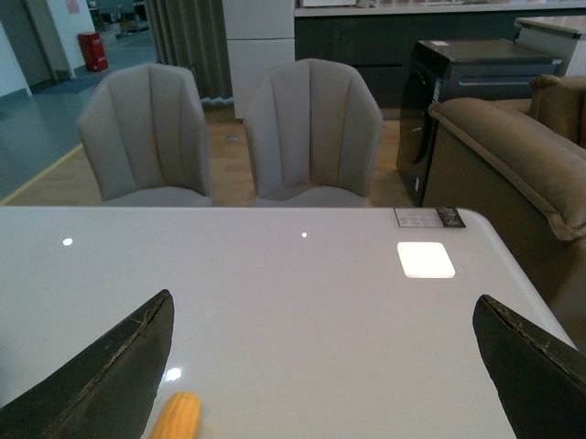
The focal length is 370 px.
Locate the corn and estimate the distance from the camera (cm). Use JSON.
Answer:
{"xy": [176, 416], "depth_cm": 37.9}

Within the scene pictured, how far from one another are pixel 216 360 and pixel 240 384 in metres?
0.05

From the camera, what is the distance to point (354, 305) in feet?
1.92

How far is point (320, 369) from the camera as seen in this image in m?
0.48

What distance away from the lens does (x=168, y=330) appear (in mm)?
96

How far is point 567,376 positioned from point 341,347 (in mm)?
468

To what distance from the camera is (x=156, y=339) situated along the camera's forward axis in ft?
0.29

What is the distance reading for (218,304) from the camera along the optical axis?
59.1cm

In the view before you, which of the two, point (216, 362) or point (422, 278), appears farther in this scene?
point (422, 278)

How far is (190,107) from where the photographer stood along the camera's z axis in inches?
44.98

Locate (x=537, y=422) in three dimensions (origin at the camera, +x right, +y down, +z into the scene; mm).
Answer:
(53, 43, 78)

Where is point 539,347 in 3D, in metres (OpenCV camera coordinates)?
(0.053, 0.026, 0.077)

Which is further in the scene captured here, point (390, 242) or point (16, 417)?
point (390, 242)

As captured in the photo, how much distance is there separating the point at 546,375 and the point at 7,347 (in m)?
0.65

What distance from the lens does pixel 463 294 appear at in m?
0.61

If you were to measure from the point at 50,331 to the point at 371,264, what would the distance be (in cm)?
53.2

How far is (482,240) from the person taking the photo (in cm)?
73.3

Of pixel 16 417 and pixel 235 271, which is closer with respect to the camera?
pixel 16 417
